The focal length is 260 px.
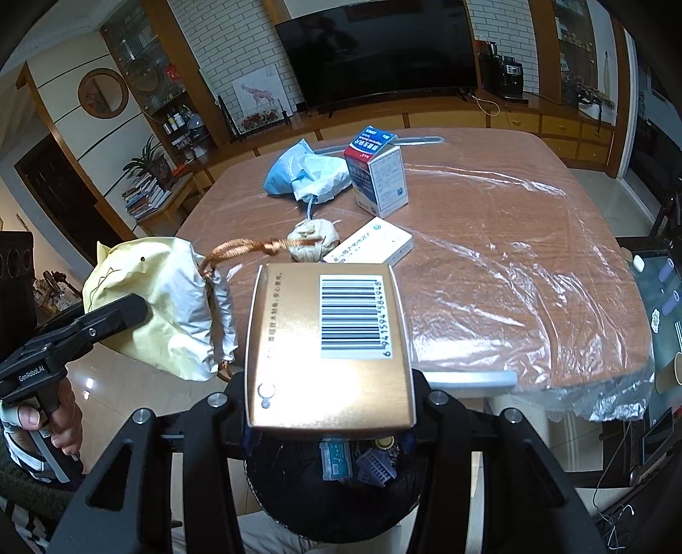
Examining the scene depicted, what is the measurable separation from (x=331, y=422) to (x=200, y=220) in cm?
47.2

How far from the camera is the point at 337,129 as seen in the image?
148.1 centimetres

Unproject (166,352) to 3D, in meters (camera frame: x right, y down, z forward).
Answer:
(-0.104, 0.042, 0.141)

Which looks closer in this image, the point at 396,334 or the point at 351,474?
the point at 396,334

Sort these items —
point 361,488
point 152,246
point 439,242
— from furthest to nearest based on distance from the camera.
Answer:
point 361,488 → point 439,242 → point 152,246

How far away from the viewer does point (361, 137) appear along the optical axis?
0.250 metres

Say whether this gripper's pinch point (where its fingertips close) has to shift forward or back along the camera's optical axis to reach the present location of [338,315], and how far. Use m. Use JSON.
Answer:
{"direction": "back", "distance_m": 0.049}

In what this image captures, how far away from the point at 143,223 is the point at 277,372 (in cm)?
213.5

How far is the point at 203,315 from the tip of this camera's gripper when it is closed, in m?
0.074

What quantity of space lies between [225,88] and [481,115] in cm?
199.5

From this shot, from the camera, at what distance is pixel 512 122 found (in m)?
1.197

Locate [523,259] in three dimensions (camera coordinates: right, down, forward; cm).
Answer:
(19.0, -2.7, 20.4)

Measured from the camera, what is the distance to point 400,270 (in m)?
0.241

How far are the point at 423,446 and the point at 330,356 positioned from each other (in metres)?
0.038

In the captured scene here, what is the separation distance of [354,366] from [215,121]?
2.379 m

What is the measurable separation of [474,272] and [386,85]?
1757mm

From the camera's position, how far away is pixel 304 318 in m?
0.079

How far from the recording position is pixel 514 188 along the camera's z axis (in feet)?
0.858

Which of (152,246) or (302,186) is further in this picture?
(302,186)

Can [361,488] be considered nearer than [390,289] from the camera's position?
No

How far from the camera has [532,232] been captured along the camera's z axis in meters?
0.217

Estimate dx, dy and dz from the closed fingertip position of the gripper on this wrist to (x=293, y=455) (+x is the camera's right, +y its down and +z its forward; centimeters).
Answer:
(-6.1, 24.6, 24.5)

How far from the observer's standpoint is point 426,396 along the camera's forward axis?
0.077m

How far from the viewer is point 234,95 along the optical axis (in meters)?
1.675

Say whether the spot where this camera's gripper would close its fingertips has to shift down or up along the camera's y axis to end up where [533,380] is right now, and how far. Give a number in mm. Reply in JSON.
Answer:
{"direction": "down", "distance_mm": 34}

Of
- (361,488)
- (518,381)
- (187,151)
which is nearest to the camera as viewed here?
(518,381)

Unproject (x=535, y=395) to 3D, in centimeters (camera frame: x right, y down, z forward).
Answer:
(15.9, 8.3, 14.3)
